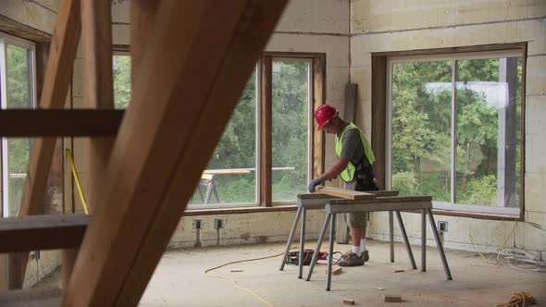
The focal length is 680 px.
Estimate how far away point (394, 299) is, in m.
5.551
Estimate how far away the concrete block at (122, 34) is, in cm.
778.9
